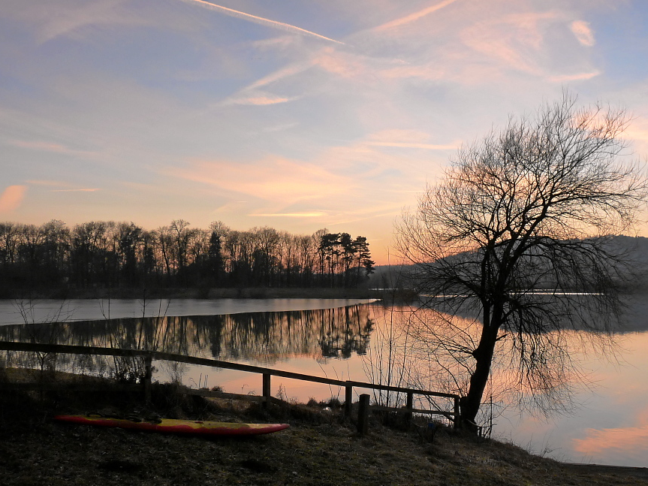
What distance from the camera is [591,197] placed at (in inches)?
510

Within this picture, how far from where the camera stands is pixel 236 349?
22923mm

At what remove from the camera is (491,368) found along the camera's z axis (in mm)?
20501

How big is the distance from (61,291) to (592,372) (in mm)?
48525

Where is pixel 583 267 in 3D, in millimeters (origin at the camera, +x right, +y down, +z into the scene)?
(7212, 692, 13088)

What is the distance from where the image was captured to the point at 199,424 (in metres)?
7.06

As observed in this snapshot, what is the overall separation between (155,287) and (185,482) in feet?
211

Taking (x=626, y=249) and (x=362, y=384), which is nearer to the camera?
(x=362, y=384)

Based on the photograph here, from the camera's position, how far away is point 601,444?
14.5 m

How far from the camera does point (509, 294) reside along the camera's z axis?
13.8 meters

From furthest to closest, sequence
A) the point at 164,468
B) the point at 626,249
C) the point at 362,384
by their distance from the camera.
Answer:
the point at 626,249, the point at 362,384, the point at 164,468

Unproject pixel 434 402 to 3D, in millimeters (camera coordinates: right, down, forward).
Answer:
(3445, 4993, 14688)

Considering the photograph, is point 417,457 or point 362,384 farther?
point 362,384

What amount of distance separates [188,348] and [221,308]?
2546 cm

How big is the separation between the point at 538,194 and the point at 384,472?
9.40 meters

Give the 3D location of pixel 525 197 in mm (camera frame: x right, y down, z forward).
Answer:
(5804, -1313, 13516)

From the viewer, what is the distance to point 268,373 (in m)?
8.91

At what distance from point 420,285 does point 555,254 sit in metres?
3.86

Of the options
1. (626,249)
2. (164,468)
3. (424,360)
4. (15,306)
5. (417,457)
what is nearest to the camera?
(164,468)

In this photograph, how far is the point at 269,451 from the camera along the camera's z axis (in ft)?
22.7

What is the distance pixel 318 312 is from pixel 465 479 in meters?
39.5

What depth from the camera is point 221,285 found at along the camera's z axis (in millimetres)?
78568

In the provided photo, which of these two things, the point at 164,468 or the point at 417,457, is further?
the point at 417,457
